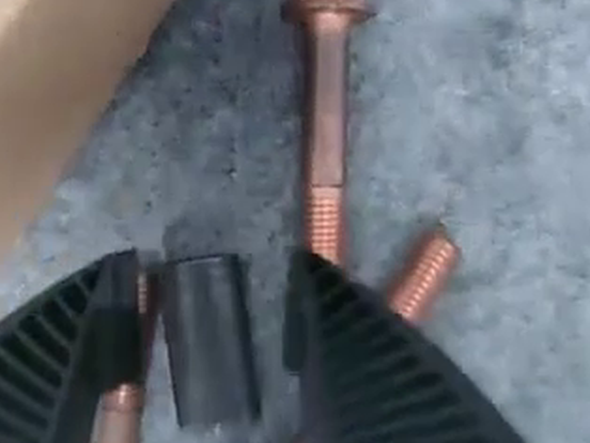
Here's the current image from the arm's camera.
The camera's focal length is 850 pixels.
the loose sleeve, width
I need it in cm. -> 1.8 cm
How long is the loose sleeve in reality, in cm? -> 3.4 cm
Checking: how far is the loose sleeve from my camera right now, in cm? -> 17.5 cm
